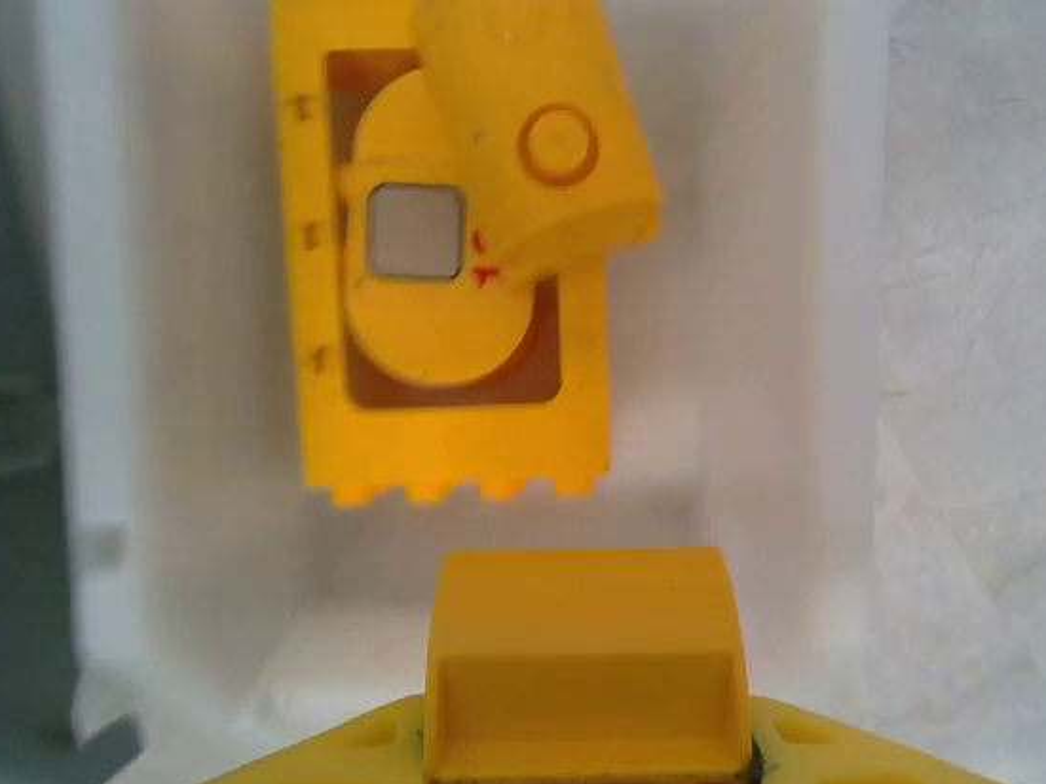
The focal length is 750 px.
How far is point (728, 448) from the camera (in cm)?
18.1
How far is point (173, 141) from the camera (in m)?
0.12
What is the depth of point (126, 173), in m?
0.11
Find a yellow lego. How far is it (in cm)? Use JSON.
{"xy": [466, 156], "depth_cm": 12.8}
